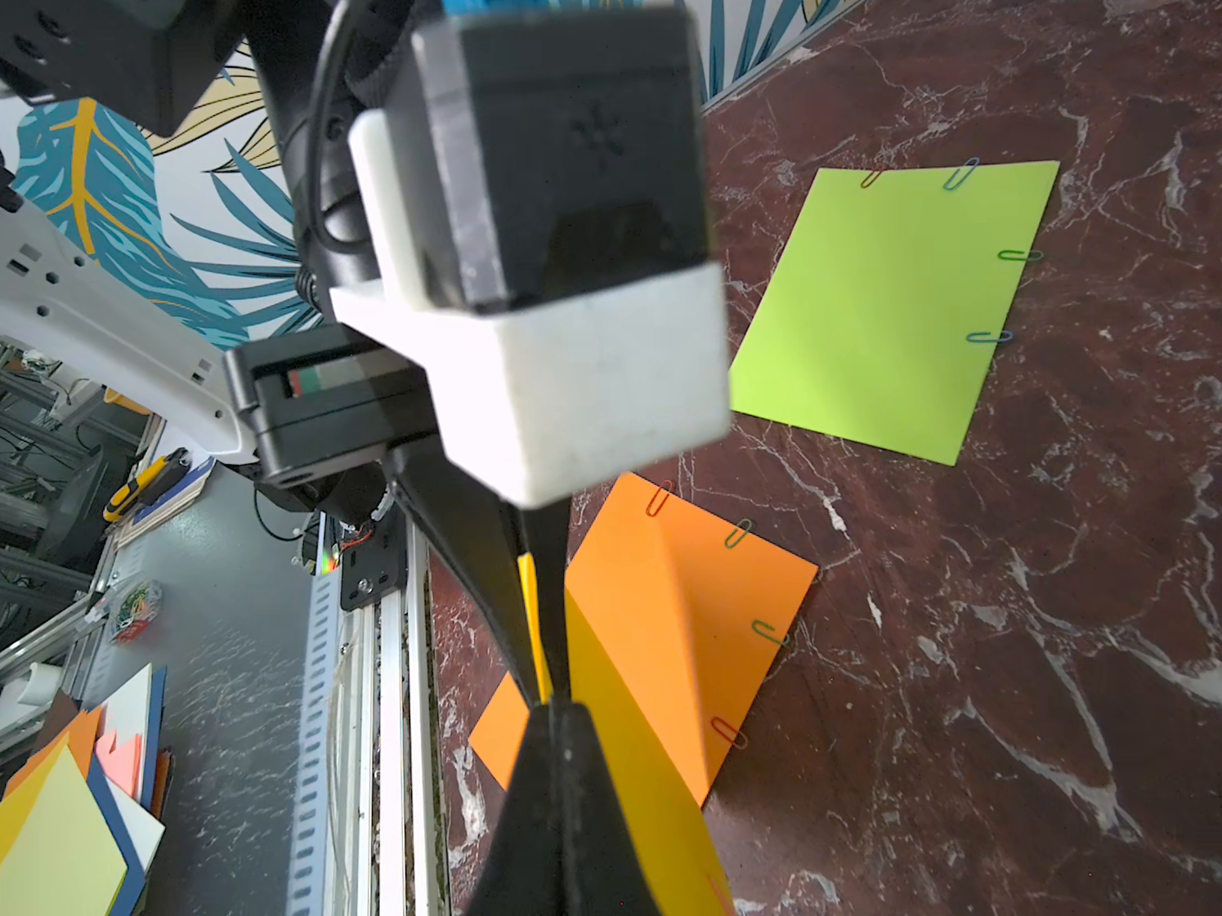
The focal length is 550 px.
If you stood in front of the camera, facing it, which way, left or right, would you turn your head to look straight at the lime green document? Left.
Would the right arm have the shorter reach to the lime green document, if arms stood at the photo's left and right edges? Yes.
